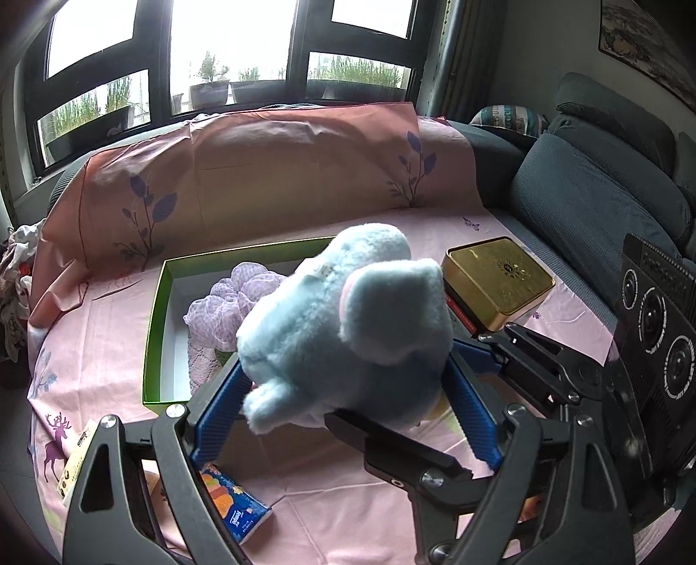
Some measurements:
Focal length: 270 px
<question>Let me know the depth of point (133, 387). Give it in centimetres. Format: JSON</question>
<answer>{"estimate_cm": 23.4}</answer>
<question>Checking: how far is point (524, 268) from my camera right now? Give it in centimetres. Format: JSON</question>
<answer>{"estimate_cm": 25.3}</answer>
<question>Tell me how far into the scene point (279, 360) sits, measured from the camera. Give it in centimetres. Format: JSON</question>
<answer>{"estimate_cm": 8.9}</answer>
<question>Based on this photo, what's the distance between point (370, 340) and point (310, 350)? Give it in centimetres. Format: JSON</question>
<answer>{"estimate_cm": 2.1}</answer>
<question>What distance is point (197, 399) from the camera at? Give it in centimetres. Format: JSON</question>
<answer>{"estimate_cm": 7.5}</answer>
